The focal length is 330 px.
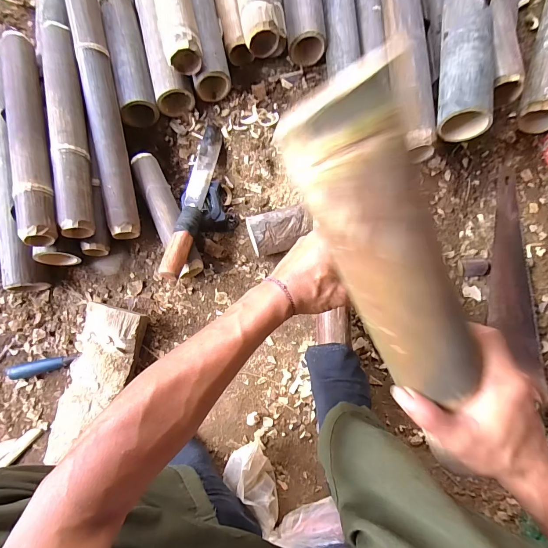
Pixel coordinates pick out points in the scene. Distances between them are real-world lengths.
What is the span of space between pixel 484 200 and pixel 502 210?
0.04 meters

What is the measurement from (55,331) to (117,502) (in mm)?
499

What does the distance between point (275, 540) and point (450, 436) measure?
42.5cm

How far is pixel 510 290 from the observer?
0.62 metres

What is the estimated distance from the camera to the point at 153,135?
68.3 centimetres

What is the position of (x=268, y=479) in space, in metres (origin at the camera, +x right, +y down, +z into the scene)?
(-0.010, 0.362, 0.547)

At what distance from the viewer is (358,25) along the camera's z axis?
684mm

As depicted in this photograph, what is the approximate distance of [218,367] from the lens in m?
0.27

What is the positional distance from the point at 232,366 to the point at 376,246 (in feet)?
0.52

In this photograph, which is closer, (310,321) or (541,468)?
(541,468)

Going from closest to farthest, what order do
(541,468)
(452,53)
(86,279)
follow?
(541,468) → (452,53) → (86,279)

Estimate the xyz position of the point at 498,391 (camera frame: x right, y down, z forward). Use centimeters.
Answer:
(17.1, 9.2, 25.4)

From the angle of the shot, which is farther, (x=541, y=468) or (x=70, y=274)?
(x=70, y=274)

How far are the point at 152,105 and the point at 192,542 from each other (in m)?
0.70

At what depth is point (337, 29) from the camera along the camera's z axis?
671 mm

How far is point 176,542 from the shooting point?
0.33 meters

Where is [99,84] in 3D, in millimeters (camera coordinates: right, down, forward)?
(-308, -326, 598)

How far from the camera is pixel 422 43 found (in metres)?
0.60

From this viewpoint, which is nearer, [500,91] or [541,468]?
[541,468]

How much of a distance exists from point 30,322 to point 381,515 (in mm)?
656

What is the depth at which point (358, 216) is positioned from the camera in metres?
0.21

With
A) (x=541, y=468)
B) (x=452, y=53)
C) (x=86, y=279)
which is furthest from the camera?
(x=86, y=279)

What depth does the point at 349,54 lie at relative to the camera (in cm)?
64.5
